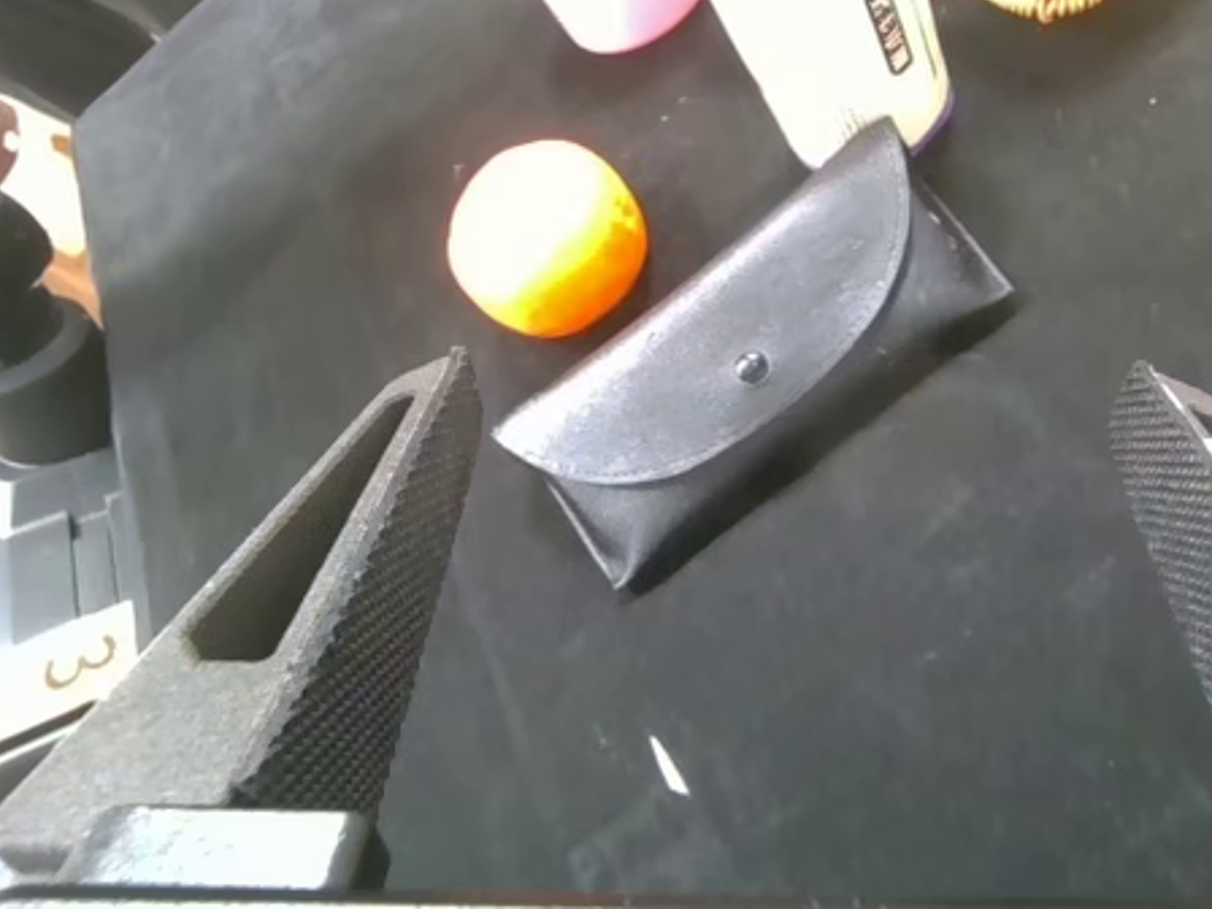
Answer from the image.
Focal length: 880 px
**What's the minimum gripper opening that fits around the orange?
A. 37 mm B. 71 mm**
B

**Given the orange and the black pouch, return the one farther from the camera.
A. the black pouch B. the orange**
B

